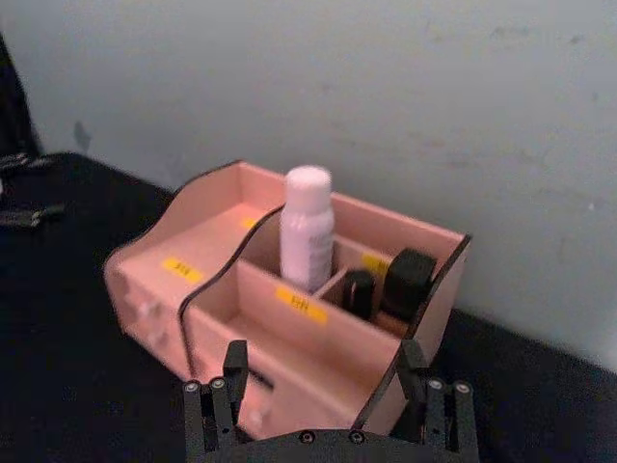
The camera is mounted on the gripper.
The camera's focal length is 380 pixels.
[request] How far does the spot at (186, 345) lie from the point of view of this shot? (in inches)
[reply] Somewhere near 12.9 in.
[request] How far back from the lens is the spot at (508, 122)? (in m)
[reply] Depth: 0.345 m.
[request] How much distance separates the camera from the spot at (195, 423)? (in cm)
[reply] It's roughly 12.1 cm from the lens.
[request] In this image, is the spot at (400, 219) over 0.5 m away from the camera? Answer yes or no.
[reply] No
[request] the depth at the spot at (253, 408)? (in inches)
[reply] Estimated at 12.2 in.
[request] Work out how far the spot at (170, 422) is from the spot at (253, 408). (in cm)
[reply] Somewhere around 7.3 cm.
